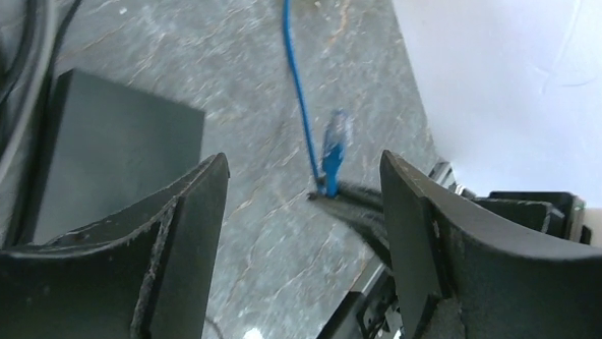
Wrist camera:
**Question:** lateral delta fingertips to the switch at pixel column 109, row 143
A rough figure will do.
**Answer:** 122 mm to the left

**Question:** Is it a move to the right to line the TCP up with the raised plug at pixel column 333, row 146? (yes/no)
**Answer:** Yes

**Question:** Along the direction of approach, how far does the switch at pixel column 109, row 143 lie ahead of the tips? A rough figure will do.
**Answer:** 63 mm

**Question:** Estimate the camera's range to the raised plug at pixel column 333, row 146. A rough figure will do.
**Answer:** 177 mm

